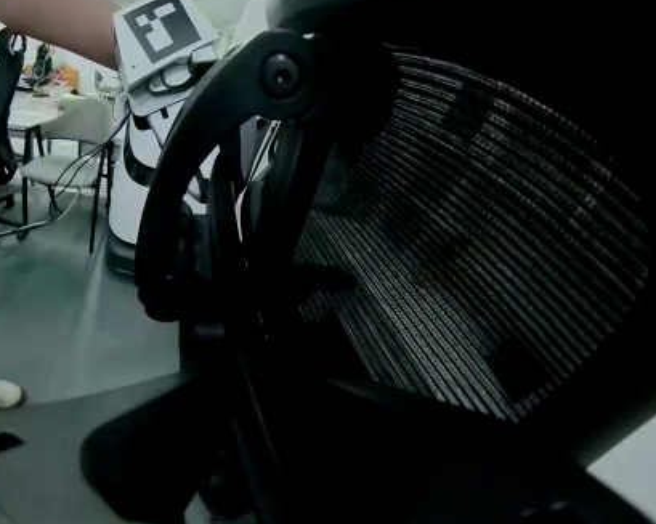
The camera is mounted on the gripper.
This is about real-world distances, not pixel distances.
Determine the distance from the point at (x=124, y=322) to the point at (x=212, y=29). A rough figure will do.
115 cm.
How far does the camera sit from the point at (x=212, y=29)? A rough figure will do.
14 cm.
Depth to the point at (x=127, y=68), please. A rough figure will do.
12 cm.
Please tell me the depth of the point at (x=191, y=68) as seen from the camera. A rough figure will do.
15 cm.
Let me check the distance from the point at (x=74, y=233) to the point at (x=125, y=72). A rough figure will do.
155 cm.
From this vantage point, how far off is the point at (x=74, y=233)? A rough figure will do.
93 cm.
